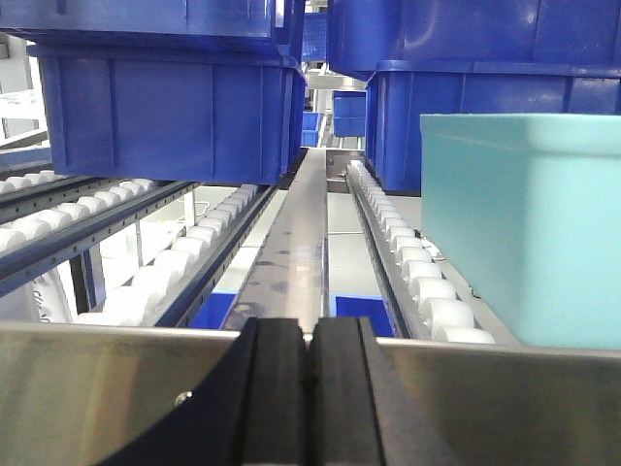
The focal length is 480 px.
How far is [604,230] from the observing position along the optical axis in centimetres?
21.6

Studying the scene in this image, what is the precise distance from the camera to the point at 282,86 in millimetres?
640

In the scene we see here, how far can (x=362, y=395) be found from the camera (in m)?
0.081

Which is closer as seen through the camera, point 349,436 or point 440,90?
point 349,436

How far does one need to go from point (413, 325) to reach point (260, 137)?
1.314 feet

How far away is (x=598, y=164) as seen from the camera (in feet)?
0.689

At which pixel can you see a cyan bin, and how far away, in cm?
(524, 224), 23.7 cm

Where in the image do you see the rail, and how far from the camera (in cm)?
(98, 387), 17.9 cm

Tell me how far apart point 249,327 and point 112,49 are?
23.29 inches

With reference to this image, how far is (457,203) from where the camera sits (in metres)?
0.361

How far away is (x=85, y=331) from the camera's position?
180 millimetres

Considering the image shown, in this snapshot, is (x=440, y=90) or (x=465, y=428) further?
(x=440, y=90)

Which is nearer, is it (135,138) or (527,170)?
(527,170)

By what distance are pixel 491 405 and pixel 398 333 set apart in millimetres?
130

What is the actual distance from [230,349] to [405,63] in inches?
22.53

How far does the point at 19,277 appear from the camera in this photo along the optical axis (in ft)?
1.265

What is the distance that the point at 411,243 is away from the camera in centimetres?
42.7

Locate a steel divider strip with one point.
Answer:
(297, 243)

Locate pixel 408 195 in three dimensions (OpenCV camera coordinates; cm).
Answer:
(15.2, -2.2, 65.9)

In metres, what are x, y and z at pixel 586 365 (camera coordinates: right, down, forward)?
(0.107, 0.057, 0.179)

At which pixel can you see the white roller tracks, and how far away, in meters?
[408,261], 0.372 meters
